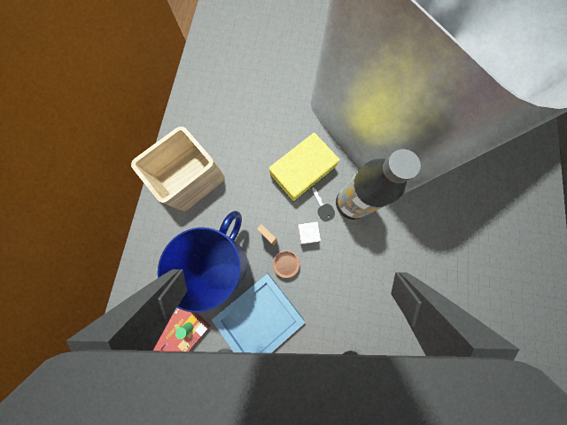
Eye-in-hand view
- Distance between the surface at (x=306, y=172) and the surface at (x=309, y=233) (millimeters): 94
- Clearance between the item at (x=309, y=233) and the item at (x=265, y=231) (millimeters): 35
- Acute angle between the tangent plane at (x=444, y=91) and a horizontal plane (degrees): 90
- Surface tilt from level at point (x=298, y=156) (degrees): 0
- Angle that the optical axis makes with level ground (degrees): 79
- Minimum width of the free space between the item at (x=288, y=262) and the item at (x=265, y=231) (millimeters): 15
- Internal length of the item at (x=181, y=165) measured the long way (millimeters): 82
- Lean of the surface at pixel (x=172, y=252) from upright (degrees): 3
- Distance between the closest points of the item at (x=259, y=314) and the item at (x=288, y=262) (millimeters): 11
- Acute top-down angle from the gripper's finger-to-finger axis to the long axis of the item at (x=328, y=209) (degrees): 63
